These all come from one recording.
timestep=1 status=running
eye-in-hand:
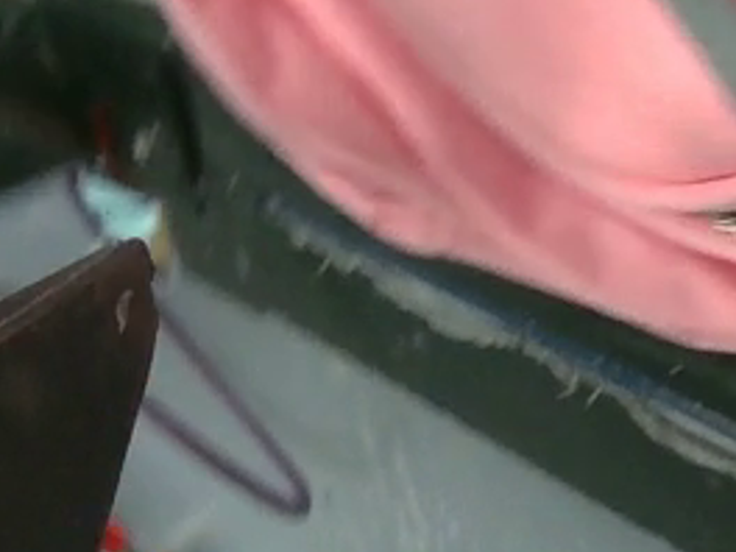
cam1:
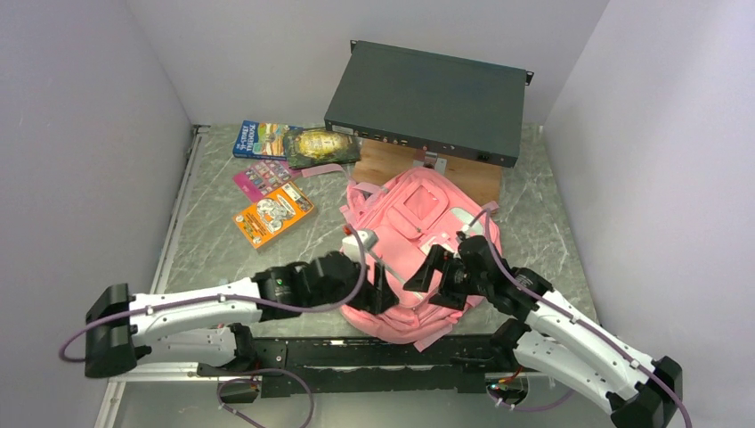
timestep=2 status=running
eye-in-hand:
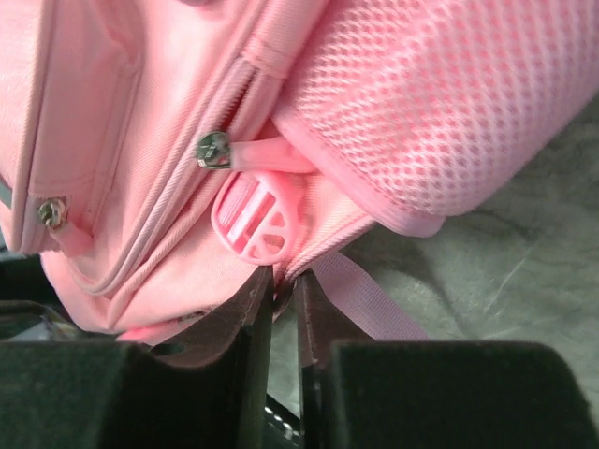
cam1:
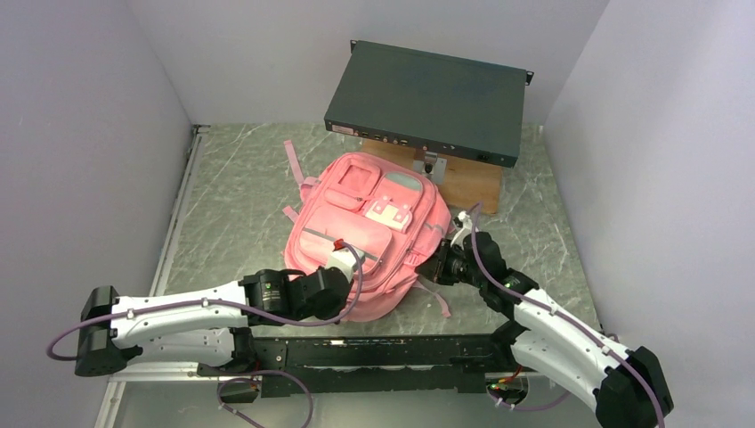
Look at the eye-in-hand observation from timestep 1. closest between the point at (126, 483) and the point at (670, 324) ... the point at (670, 324)
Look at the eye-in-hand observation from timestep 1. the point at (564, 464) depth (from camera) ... 375 mm
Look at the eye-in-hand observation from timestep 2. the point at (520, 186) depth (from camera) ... 174 mm
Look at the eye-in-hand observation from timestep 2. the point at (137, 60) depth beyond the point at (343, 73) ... 39 mm
